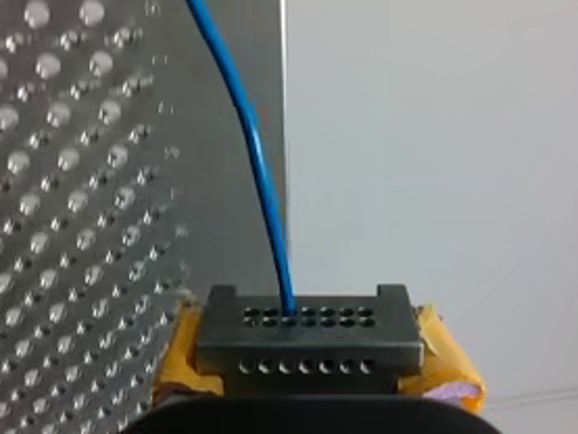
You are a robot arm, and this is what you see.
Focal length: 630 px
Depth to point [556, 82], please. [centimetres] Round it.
Estimated at 101 centimetres.
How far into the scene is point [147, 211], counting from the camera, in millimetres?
About 287 millimetres.
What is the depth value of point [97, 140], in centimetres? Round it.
27 centimetres from the camera.
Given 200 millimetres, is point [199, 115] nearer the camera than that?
no
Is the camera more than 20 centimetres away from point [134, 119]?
yes
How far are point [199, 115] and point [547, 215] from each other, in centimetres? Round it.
I get 101 centimetres.
